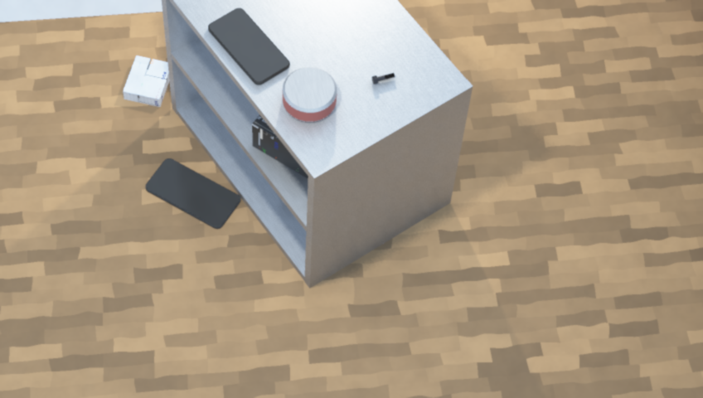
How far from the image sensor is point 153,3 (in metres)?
3.874

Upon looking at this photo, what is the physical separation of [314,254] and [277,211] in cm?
18.5

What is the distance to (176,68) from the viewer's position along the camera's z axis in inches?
110.30

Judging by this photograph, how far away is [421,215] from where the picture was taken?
9.231 feet

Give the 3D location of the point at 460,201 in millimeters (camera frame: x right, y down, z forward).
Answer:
(195, 5, 2855)

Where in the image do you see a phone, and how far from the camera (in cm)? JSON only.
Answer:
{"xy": [249, 46], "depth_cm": 254.2}

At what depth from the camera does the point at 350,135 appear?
247.5cm

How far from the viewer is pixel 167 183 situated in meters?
2.839

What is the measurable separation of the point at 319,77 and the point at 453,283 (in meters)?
0.497

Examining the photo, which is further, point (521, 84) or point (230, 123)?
point (521, 84)

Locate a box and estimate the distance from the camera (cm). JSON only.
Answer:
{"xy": [147, 81], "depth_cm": 292.4}

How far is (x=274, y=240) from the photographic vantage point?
2.794 meters

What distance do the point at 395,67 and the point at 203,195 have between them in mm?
484

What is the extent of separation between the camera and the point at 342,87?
2.520m

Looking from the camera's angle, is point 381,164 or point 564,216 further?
point 564,216

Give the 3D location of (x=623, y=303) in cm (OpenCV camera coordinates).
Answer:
(47.2, 18.2, 276.7)

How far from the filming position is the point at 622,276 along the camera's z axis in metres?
2.794

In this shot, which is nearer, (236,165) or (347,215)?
(347,215)

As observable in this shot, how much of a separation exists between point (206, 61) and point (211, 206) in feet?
0.850
